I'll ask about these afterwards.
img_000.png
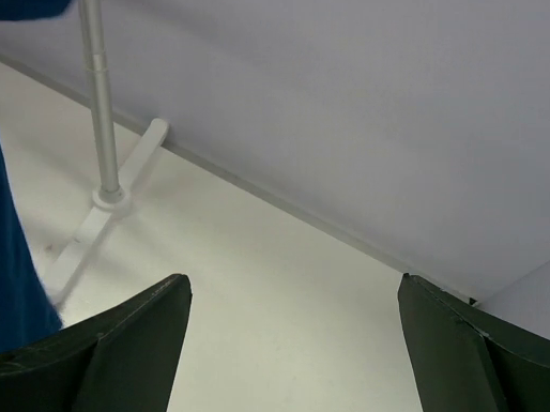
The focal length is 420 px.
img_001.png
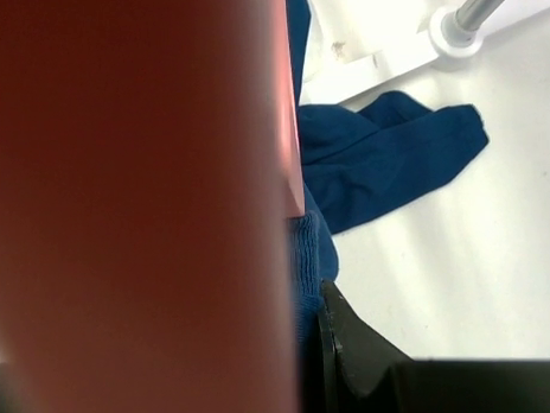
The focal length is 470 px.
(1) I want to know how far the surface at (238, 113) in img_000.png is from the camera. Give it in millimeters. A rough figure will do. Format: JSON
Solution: {"result_mm": 688}
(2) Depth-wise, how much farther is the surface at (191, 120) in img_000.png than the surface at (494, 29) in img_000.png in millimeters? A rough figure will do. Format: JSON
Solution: {"result_mm": 274}
